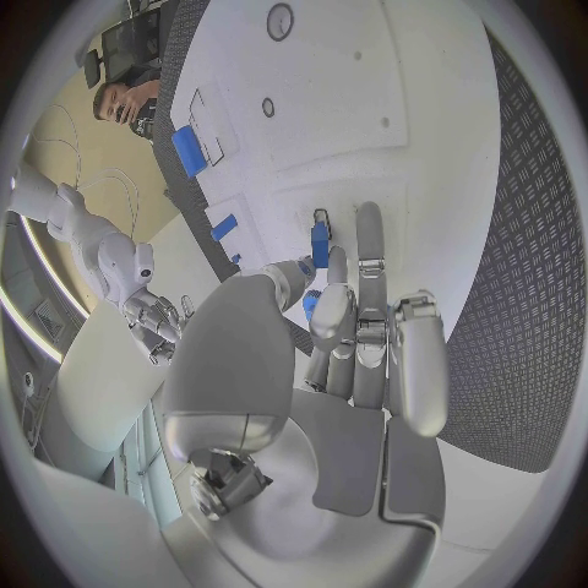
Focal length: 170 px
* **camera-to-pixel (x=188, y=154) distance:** 7 inches
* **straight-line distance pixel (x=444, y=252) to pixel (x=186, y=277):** 66 inches
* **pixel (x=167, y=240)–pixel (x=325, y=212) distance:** 63 inches
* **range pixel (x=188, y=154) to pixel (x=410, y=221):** 11 inches
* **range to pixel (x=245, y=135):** 5 inches
